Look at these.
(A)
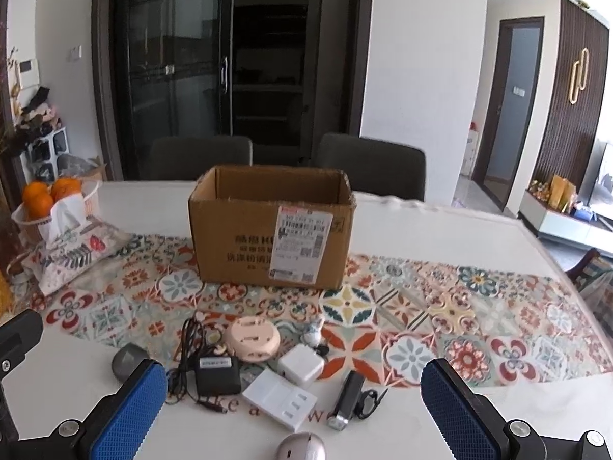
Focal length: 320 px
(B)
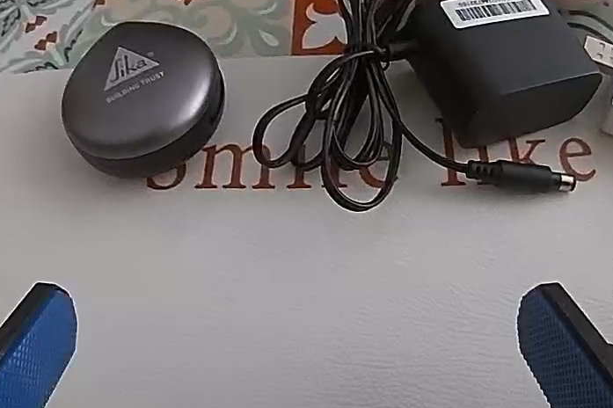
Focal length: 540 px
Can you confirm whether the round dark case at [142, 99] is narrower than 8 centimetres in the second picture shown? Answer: Yes.
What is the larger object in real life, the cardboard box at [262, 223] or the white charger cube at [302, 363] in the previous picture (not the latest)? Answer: The cardboard box.
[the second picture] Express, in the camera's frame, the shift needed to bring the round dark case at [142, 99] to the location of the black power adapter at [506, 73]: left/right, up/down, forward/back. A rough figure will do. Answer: Right 11 centimetres / up 1 centimetre / back 1 centimetre.
